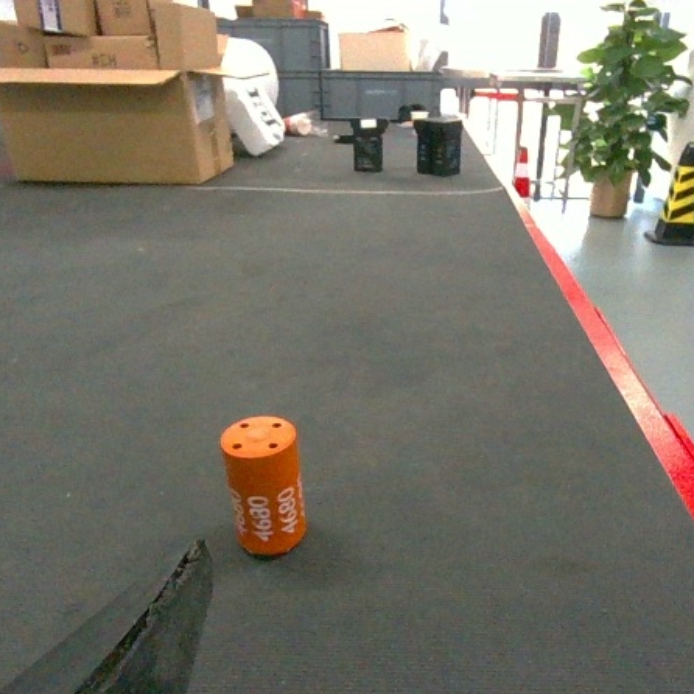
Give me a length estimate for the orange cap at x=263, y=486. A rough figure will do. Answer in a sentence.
I'd put the orange cap at x=263, y=486 at 9 centimeters.
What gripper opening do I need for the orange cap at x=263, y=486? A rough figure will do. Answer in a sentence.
It measures about 4 centimeters.
